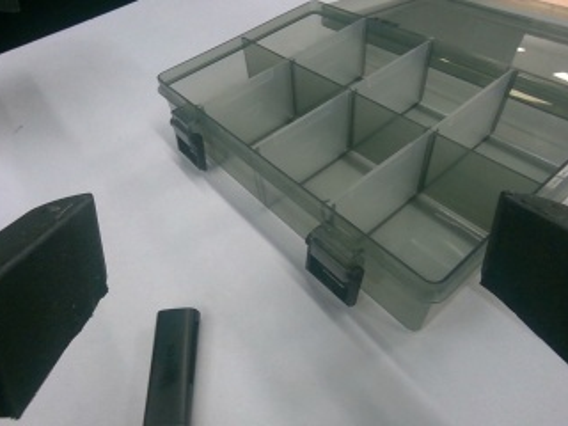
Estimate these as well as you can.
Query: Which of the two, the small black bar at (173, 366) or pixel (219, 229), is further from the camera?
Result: Of the pair the small black bar at (173, 366) and pixel (219, 229), the one farther out is pixel (219, 229).
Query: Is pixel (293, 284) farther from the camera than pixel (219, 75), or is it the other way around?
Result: Between pixel (293, 284) and pixel (219, 75), the object deeper in the scene is pixel (219, 75).
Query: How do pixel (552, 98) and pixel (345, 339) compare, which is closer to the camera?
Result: Of pixel (345, 339) and pixel (552, 98), the one nearer the lens is pixel (345, 339).
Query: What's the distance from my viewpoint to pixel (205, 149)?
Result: From where the picture was taken, pixel (205, 149) is about 0.221 metres away.
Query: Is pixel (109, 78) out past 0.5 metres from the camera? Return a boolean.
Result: false
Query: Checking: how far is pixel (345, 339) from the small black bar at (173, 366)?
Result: The 3D distance between pixel (345, 339) and the small black bar at (173, 366) comes to 0.069 metres.
